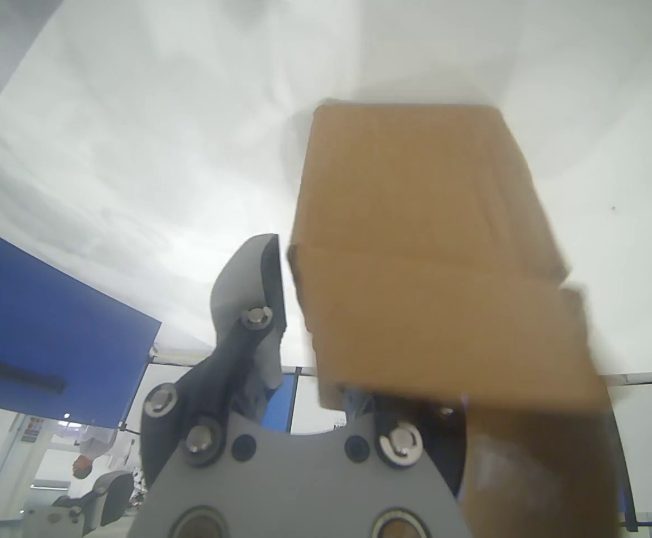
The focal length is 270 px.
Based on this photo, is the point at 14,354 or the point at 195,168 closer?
the point at 195,168

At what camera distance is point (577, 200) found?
14.8cm

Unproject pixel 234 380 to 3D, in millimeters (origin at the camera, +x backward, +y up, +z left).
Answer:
(-72, -31, 25)

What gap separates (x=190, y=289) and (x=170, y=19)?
28.0 cm

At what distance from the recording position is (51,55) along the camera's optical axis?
4.04 inches

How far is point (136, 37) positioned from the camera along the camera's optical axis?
9.8cm

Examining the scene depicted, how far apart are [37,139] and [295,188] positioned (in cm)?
17.2

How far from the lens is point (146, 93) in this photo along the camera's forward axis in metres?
0.119

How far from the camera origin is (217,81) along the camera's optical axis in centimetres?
11.3

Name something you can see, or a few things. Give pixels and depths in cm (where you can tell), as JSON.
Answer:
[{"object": "brown cardboard carton", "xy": [420, 237]}, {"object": "white table", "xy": [123, 137], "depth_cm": 14.1}]

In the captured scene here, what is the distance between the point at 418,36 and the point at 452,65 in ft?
0.059

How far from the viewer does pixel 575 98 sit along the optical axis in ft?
0.346

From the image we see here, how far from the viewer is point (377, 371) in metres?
0.076

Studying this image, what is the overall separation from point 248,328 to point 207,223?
0.487 ft

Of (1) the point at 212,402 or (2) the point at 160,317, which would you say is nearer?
(1) the point at 212,402

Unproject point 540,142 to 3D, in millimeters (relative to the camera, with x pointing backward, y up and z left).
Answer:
(-124, 58, -100)

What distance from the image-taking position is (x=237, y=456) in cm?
5.9

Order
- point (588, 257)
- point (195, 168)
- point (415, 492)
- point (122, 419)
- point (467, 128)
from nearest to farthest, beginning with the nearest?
1. point (415, 492)
2. point (467, 128)
3. point (195, 168)
4. point (588, 257)
5. point (122, 419)
